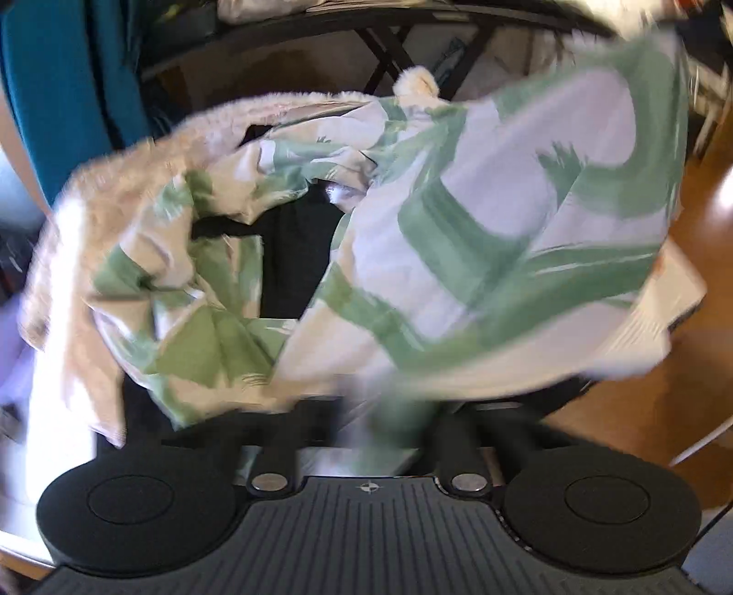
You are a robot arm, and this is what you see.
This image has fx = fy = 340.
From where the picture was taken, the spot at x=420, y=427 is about 3.8 inches away.
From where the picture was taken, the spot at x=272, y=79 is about 35.1 inches away.
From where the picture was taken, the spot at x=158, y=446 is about 2.5 inches away.
